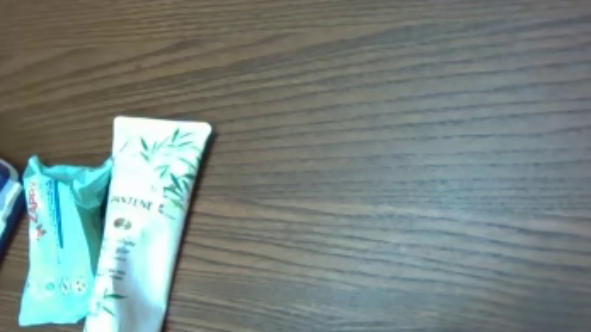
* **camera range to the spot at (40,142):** 438 millimeters
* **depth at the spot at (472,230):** 346 millimeters
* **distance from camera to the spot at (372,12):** 389 millimeters
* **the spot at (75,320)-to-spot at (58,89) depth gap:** 68 millimeters
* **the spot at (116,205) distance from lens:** 362 millimeters
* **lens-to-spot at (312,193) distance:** 374 millimeters
